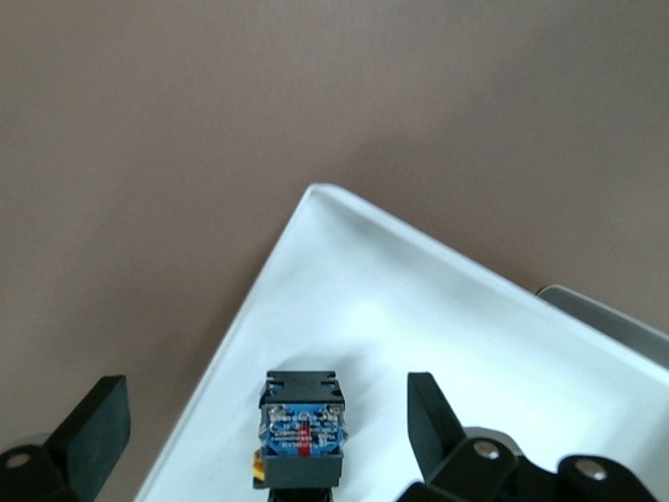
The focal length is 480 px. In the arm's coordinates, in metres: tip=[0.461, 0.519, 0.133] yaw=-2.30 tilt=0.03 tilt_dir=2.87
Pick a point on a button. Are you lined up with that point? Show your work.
Button: at (298, 435)
Where the gripper would land: (273, 308)
Offset right in the image ≈ 0.012 m
Offset up in the image ≈ -0.050 m
Image right, in the arm's axes = (cos(yaw), sin(yaw)) = (cos(-2.30), sin(-2.30)) = (-0.666, -0.746)
Image up, in the arm's axes = (-sin(yaw), cos(yaw)) = (0.746, -0.666)
Move = offset right * image right + offset up * image up = 0.012 * (-0.666, -0.746) + (-0.050) * (0.746, -0.666) = (-0.045, 0.024) m
New position = tip + move = (0.461, 0.519) + (-0.045, 0.024) = (0.416, 0.543) m
Distance to move = sqrt((-0.045)^2 + 0.024^2) = 0.051 m
Lined up (within 0.02 m)? 0.051 >= 0.02, so no
